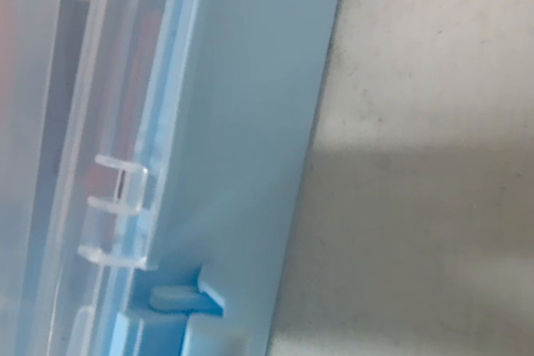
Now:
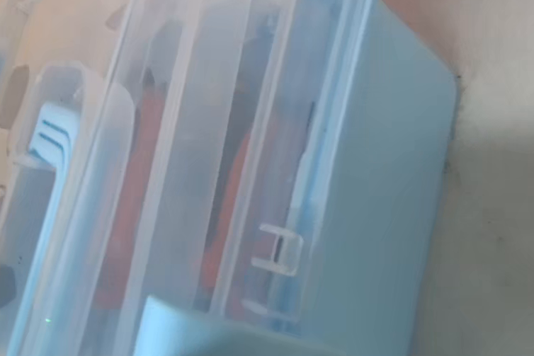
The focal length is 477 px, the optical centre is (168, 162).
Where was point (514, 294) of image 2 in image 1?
[394, 176]
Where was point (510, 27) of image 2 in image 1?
out of view
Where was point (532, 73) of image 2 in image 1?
out of view
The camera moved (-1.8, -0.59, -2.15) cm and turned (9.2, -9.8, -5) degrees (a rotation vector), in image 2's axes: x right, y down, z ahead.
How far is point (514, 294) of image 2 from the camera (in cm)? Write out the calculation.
Match in image 1: (394, 176)
Lens distortion: small, but non-square pixels can throw off triangulation
Depth by eye ≈ 13.9 cm
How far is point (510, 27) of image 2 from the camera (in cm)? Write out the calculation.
Match in image 1: out of view, so can't triangulate
Depth by eye ≈ 15.8 cm
